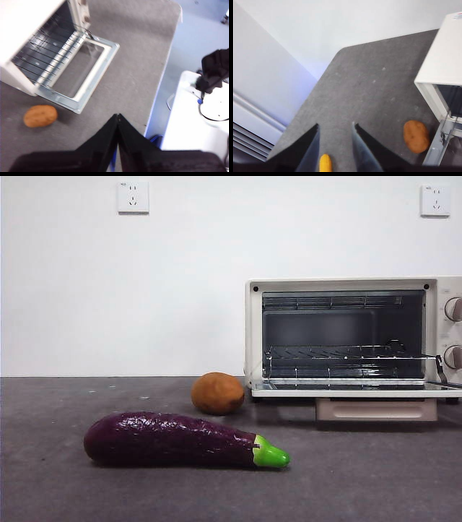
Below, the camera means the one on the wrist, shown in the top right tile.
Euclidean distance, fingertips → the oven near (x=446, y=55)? roughly 33.1 centimeters
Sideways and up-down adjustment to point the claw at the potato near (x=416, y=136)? right by 19.4 centimeters and down by 19.8 centimeters
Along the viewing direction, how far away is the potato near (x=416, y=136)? roughly 46.2 centimeters
